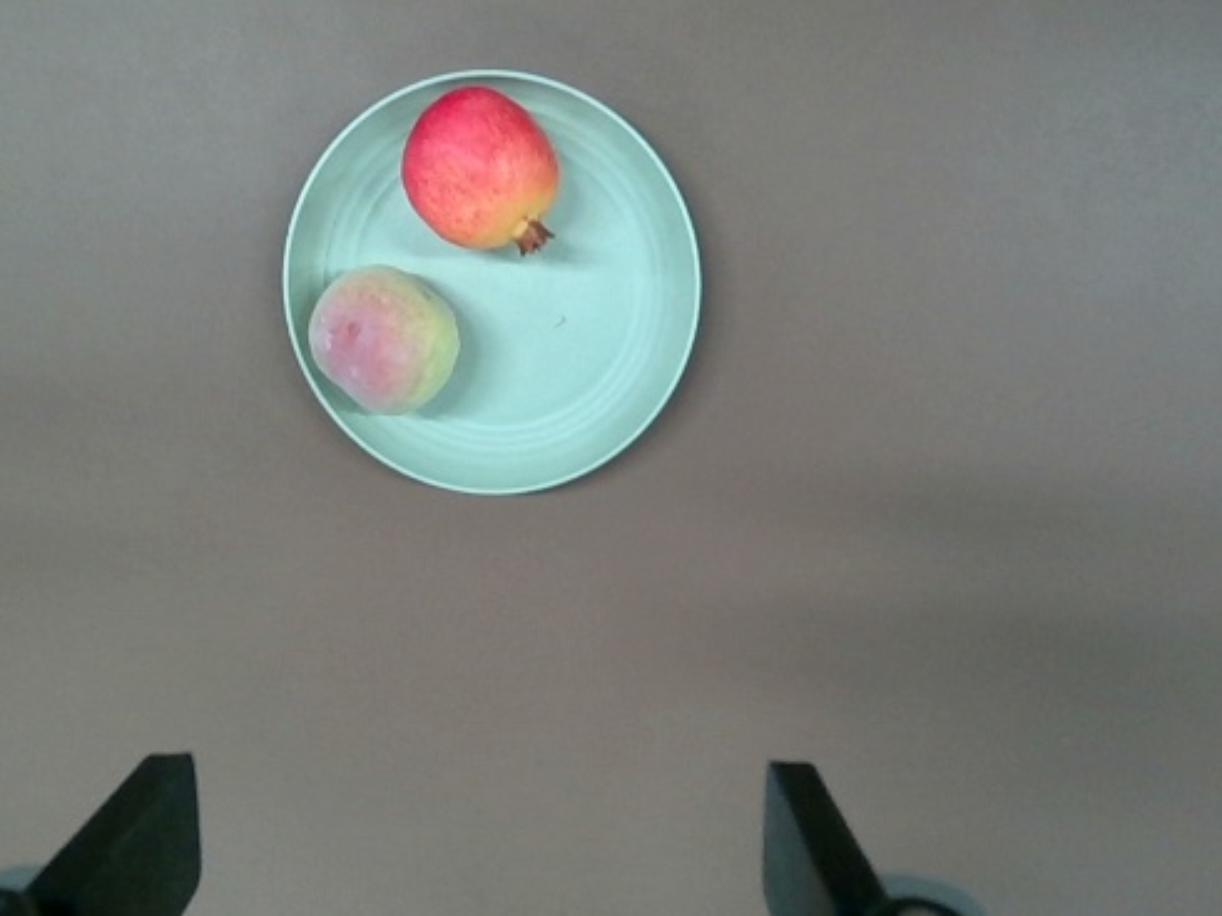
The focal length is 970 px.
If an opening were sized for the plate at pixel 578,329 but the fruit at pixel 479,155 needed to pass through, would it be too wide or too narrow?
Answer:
too wide
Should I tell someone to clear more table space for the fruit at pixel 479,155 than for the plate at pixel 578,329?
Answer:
no
